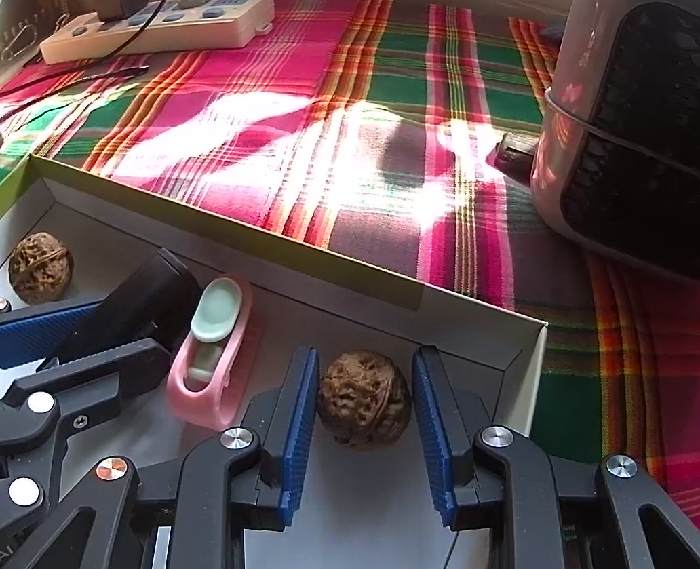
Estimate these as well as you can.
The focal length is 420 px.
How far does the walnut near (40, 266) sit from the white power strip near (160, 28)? 0.244 meters
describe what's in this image Black gripper jaws with blue pads are positioned around a walnut in a shallow box that also holds another walnut, a pink and mint plastic item and a black cylindrical object, all on a colorful plaid cloth.
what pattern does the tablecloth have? It has a multicolored plaid pattern.
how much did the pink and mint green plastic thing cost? can't tell from a photo
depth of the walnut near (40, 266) 0.138 meters
